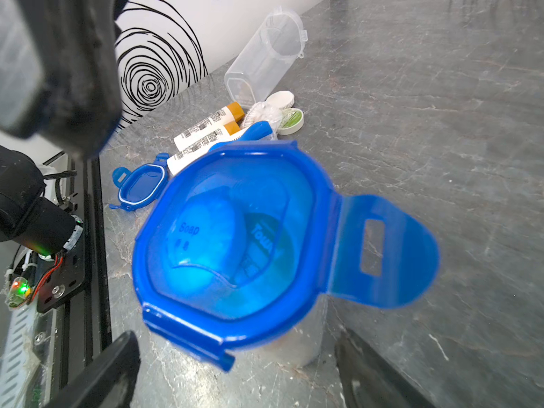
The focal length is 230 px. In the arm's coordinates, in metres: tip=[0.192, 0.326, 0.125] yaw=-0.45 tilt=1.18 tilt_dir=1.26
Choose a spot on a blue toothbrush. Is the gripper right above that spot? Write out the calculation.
Blue toothbrush: pixel (255, 133)
Where the gripper would land: (286, 378)
Gap right in the picture ~ -0.004 m
Gap up in the picture ~ 0.254 m
Picture right, in the arm's axes = (cos(yaw), sin(yaw)) = (cos(-0.45), sin(-0.45)) = (0.900, -0.435)
Picture up, in the arm's axes = (-sin(yaw), cos(yaw)) = (0.435, 0.900)
Move = gap right * picture right + gap up * picture up = -0.004 * (0.900, -0.435) + 0.254 * (0.435, 0.900) = (0.107, 0.230) m
Goal = tip + move = (0.192, 0.326) + (0.107, 0.230) = (0.299, 0.556) m
Distance to move = sqrt(0.107**2 + 0.230**2) = 0.254 m
Lined up (within 0.02 m)? 0.254 >= 0.02, so no
